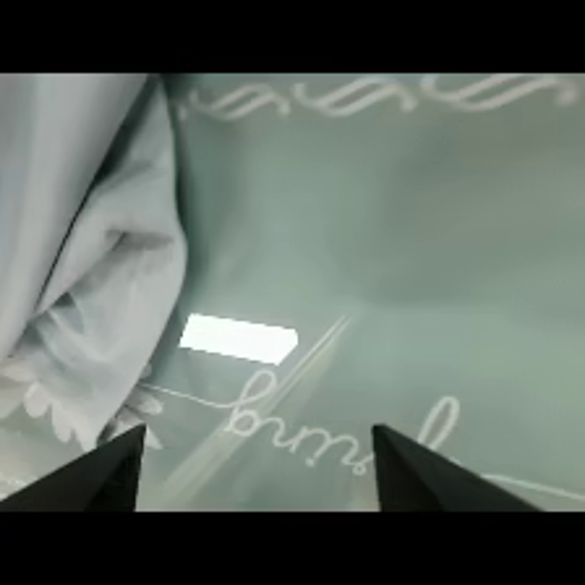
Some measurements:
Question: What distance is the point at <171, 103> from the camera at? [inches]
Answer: 7.8 in.

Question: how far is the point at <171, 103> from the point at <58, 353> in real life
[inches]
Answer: 6.2 in.

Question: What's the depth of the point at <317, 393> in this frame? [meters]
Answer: 0.230 m.

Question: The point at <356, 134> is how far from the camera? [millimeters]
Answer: 169 mm.

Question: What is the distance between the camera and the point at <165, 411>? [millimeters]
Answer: 290 mm.

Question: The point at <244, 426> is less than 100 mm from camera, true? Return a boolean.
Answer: False

